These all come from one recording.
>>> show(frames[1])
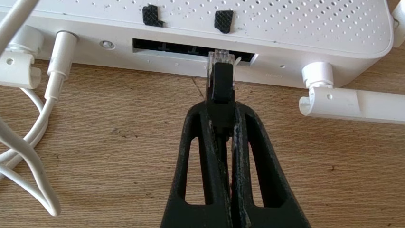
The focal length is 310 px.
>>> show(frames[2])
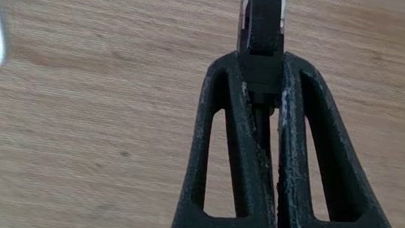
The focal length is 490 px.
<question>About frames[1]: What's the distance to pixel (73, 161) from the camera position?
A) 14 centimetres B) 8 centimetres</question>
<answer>A</answer>
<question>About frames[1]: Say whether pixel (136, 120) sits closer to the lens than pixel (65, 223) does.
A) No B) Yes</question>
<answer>A</answer>
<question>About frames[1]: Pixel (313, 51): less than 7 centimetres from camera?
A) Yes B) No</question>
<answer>B</answer>
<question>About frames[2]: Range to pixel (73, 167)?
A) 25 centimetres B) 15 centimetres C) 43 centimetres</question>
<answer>B</answer>
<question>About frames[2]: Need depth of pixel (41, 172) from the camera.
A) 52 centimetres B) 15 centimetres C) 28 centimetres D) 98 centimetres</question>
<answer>B</answer>
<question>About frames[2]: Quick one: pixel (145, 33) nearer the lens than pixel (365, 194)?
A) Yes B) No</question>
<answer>B</answer>
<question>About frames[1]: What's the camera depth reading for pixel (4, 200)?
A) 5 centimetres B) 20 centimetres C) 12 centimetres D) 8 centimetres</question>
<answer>C</answer>
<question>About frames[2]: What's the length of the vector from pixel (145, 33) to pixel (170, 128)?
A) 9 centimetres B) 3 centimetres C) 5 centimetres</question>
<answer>B</answer>
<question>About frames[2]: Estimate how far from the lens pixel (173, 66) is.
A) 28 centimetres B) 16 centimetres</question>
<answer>B</answer>
